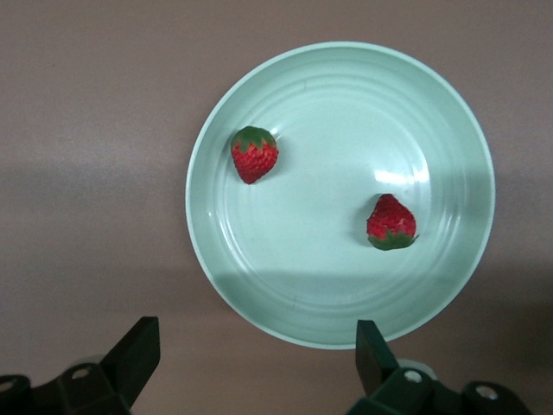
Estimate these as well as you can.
the small red strawberry at pixel <254, 150> relative offset (hand frame) (inches) ... 0.2 to the left; 3.8 up; 2.0 forward
the plate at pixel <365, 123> relative offset (hand frame) (inches) ... 2.7 to the right; 4.6 up; 2.9 forward
